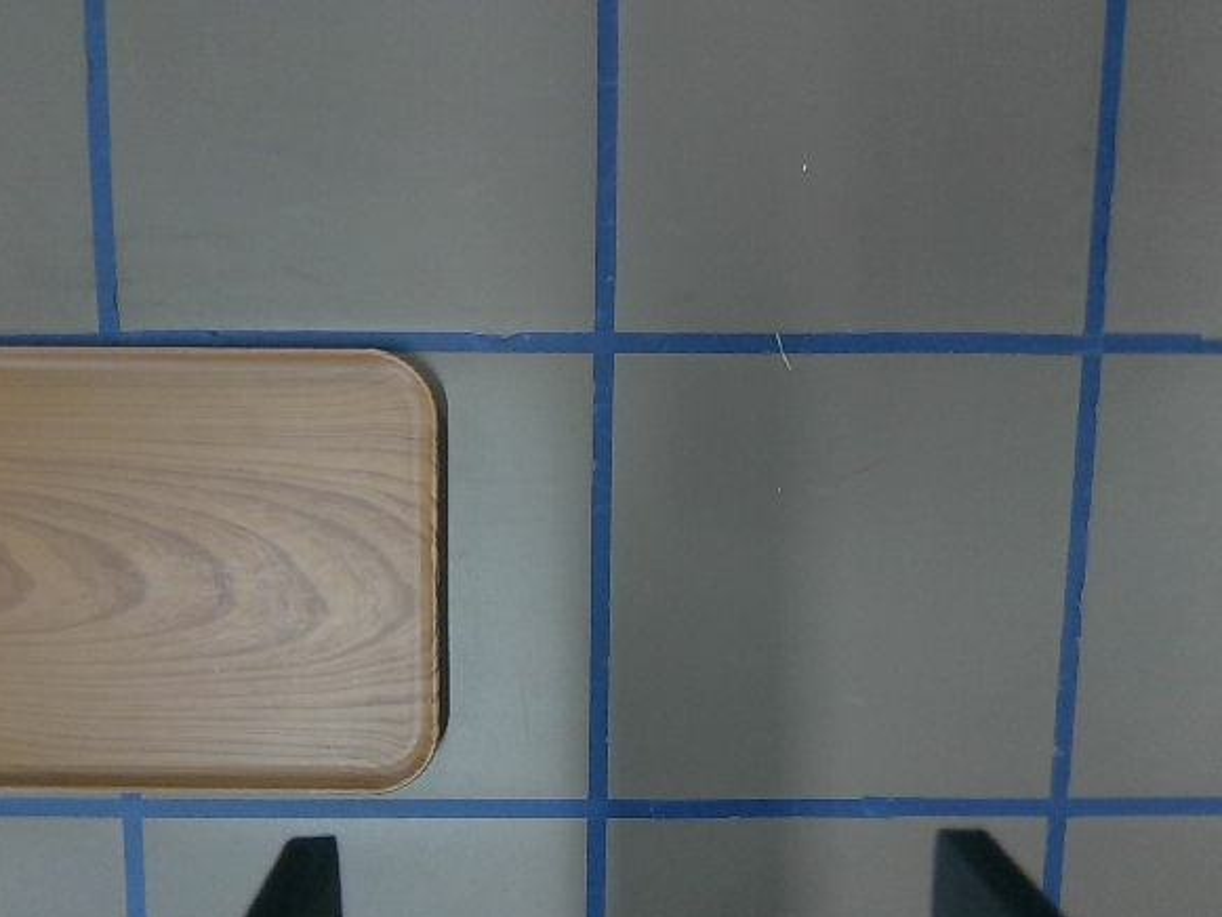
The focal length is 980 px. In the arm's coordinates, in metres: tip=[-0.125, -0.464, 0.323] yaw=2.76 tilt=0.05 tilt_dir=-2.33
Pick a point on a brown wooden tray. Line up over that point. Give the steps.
Brown wooden tray: pixel (148, 571)
Where the gripper would land: (573, 574)
Error right in the image: about -0.214 m
Error up in the image: about 0.008 m
Image right, in the arm's axes = (cos(yaw), sin(yaw)) = (cos(2.76), sin(2.76)) = (-0.928, 0.372)
Image up, in the arm's axes = (-sin(yaw), cos(yaw)) = (-0.372, -0.928)
Move = error right * image right + error up * image up = -0.214 * (-0.928, 0.372) + 0.008 * (-0.372, -0.928) = (0.196, -0.087) m
Target = tip + move = (-0.125, -0.464) + (0.196, -0.087) = (0.071, -0.551) m
Distance to move = sqrt(0.196^2 + (-0.087)^2) = 0.214 m
Already lined up (within 0.02 m)? 0.214 >= 0.02, so no
